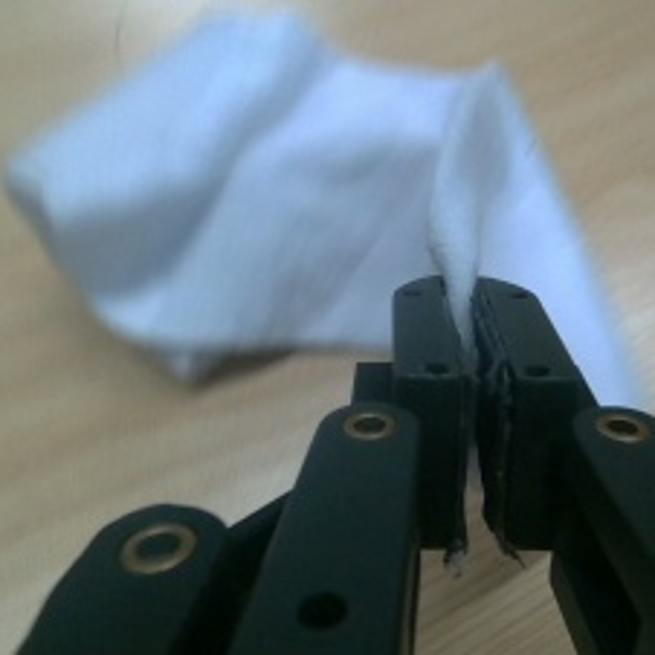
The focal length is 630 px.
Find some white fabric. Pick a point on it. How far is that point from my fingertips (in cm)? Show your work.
Where the fingertips would meet: at (445, 320), depth ≈ 10.8 cm
White fabric: at (282, 178), depth ≈ 15.0 cm
Forward = object depth − fingertip depth = 15.0 − 10.8 = 4.2 cm
Right of the fingertips ≈ -3.7 cm
Down from the fingertips ≈ -3.6 cm
Distance = √(forward² + right² + down²) = √(4.2² + (-3.7)² + (-3.6)²) = 6.7 cm
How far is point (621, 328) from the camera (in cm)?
16.2
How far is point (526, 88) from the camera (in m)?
0.200
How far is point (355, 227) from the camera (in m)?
0.155
